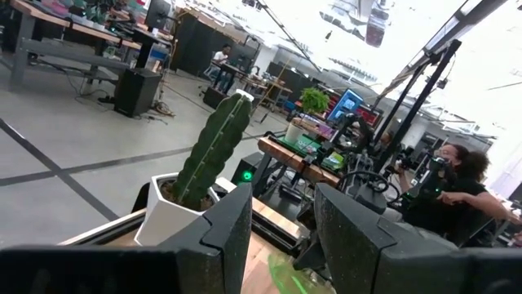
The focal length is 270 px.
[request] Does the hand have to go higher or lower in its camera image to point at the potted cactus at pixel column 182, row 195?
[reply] down
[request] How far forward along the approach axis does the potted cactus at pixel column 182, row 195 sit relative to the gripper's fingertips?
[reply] 32.6 cm
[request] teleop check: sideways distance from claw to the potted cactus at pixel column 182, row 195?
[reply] left: 15.8 cm
